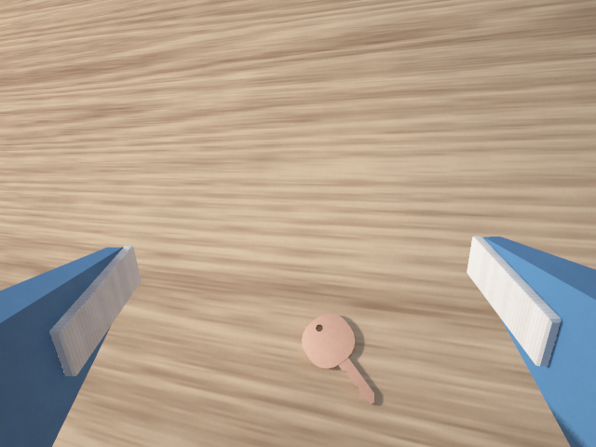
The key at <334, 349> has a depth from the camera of twenty-one centimetres.
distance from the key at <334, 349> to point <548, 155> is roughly seventeen centimetres
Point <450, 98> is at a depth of twenty-eight centimetres.
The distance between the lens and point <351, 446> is nineteen centimetres.
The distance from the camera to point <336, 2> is thirty-eight centimetres.
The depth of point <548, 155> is twenty-four centimetres.
